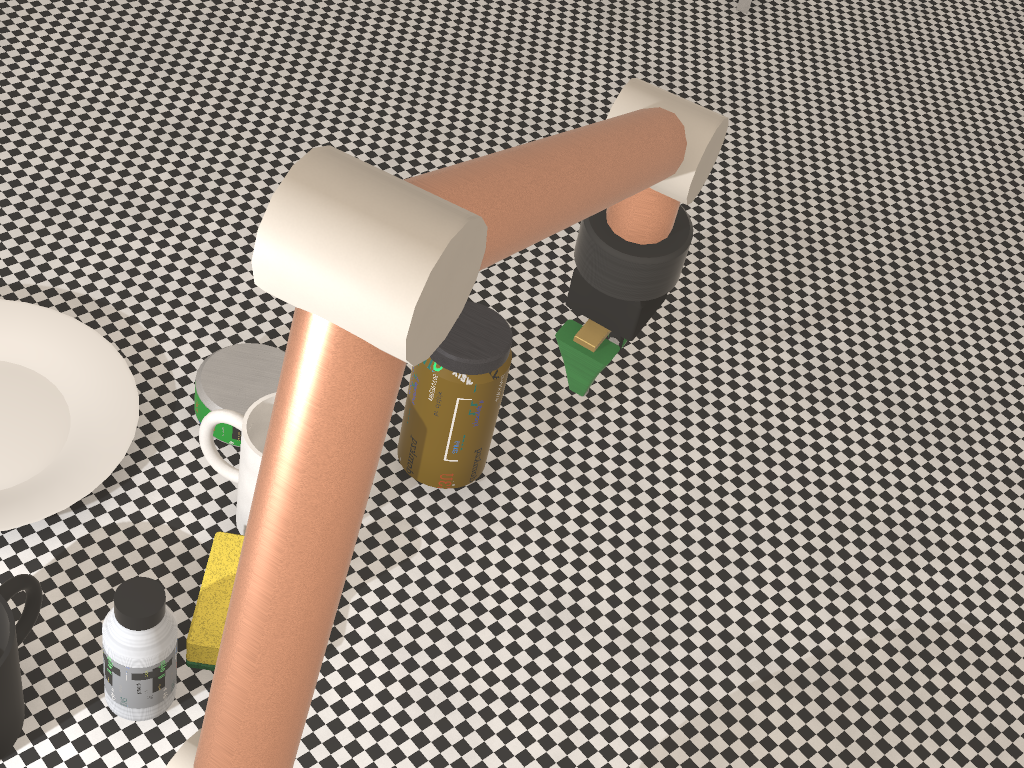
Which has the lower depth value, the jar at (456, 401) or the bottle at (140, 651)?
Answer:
bottle
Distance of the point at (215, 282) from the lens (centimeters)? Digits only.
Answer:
120.0
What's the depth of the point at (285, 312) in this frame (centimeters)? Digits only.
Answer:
119.0
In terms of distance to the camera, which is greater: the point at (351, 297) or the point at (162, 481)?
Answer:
point at (162, 481)
